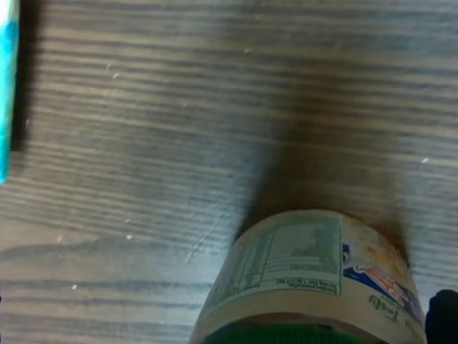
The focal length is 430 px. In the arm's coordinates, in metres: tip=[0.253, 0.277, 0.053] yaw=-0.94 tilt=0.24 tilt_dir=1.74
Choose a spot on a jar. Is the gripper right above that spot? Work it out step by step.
Jar: at (312, 281)
Where the gripper would land: (225, 300)
Gap right in the picture: about 0.019 m
Gap up in the picture: about 0.001 m
Picture right, in the arm's axes = (cos(yaw), sin(yaw)) = (cos(-0.94), sin(-0.94)) = (0.590, -0.808)
Picture up, in the arm's axes = (-sin(yaw), cos(yaw)) = (0.808, 0.590)
Move = gap right * picture right + gap up * picture up = 0.019 * (0.590, -0.808) + 0.001 * (0.808, 0.590) = (0.012, -0.015) m
Goal = tip + move = (0.253, 0.277) + (0.012, -0.015) = (0.265, 0.262) m
Distance to move = sqrt(0.012^2 + (-0.015)^2) = 0.019 m
Lined up (within 0.02 m)? 0.019 < 0.02, so yes
